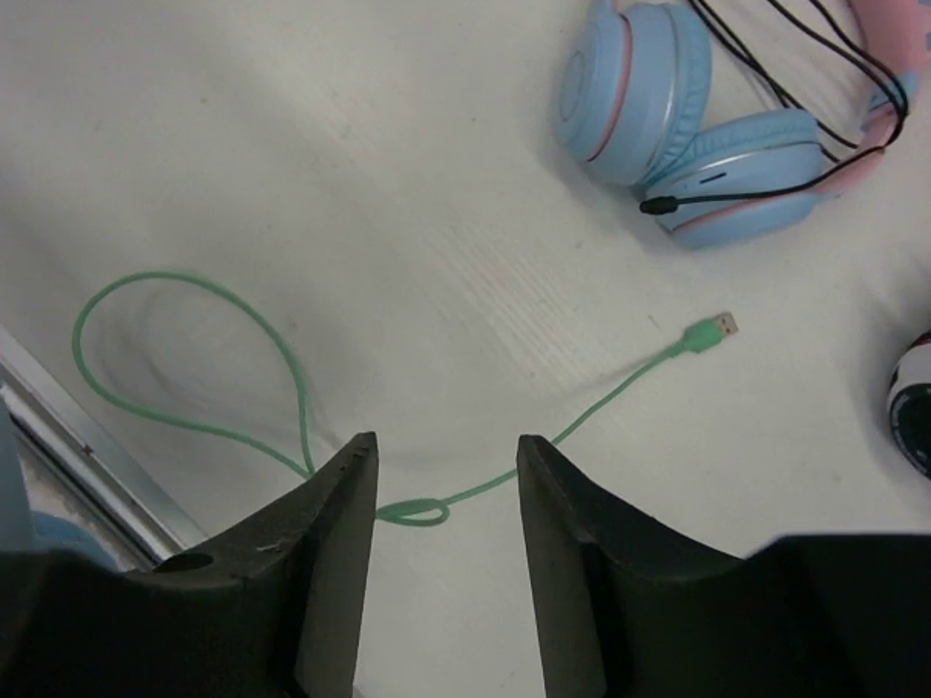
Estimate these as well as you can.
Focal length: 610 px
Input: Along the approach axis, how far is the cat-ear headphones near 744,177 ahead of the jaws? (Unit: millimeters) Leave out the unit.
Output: 154
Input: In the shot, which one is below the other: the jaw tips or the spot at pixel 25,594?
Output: the spot at pixel 25,594
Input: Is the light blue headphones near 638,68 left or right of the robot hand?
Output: right
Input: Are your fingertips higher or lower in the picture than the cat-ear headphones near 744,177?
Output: lower
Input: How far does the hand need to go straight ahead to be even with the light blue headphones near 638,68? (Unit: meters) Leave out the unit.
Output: 0.185
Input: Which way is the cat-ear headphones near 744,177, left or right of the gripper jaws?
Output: right
